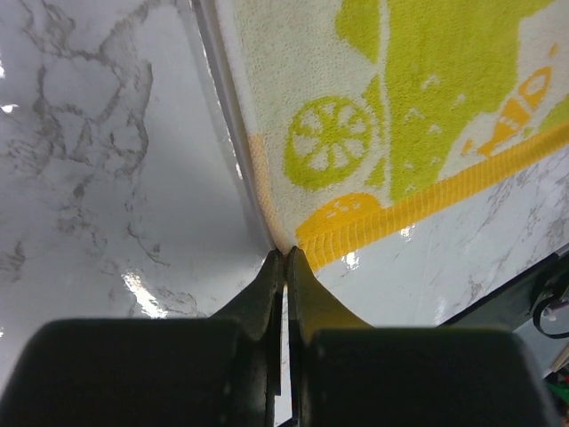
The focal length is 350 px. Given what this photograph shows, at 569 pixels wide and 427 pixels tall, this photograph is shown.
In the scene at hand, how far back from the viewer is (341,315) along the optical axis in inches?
3.28

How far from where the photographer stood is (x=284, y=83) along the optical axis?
115 millimetres

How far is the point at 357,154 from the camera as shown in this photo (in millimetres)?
147

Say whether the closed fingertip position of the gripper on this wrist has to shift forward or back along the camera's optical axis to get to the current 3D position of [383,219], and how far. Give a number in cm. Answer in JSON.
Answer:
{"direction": "forward", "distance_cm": 3.0}

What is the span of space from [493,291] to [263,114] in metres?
0.315

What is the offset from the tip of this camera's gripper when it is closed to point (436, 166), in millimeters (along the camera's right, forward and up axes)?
(76, 26, 43)

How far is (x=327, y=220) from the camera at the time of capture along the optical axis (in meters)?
0.160

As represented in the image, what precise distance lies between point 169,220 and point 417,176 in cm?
11.9

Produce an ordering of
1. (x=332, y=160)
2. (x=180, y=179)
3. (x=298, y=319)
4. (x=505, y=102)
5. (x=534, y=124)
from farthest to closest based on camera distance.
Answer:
(x=534, y=124) > (x=505, y=102) > (x=332, y=160) > (x=180, y=179) > (x=298, y=319)

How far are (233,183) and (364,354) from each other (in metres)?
0.100

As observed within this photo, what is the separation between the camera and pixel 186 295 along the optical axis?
0.144 m

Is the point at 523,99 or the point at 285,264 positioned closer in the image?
the point at 285,264

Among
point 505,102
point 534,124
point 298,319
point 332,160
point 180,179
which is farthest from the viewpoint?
point 534,124

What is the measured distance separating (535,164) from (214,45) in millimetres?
227

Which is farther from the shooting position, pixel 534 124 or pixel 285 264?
pixel 534 124

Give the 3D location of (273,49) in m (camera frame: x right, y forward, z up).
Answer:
(-0.005, 0.108, 0.051)

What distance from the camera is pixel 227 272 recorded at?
0.486 ft

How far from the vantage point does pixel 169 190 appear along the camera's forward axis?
11.6 centimetres

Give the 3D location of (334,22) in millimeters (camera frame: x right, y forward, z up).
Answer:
(15, 111, 62)

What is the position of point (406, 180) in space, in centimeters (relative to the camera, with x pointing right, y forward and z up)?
(5.7, 17.0, 1.7)

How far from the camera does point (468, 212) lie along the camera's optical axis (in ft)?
0.720

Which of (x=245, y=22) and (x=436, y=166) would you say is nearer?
(x=245, y=22)

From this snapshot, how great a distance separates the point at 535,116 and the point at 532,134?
1.3 centimetres

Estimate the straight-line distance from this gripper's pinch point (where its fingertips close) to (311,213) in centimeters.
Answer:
2.2

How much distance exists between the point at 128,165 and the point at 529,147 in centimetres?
22.0

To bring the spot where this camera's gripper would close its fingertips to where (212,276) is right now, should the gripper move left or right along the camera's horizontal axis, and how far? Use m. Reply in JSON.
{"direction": "left", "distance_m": 0.030}

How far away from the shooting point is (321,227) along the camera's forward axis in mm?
160
